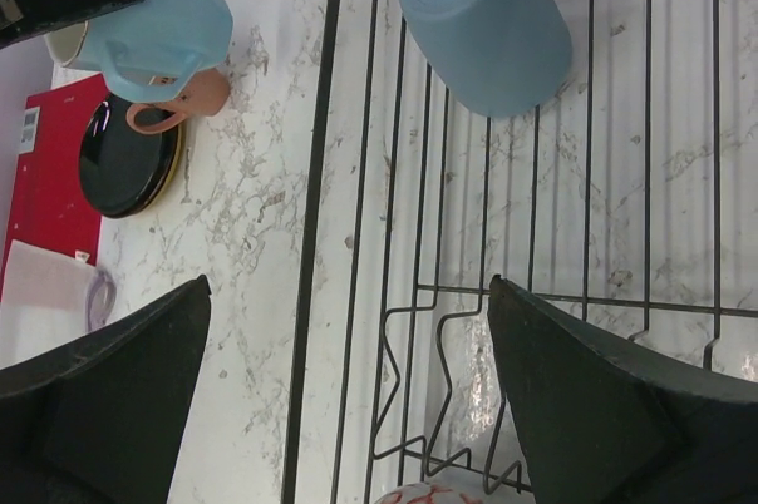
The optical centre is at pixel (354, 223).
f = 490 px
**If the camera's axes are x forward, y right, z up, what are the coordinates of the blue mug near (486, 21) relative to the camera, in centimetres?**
(22.6, 6.1, 9.3)

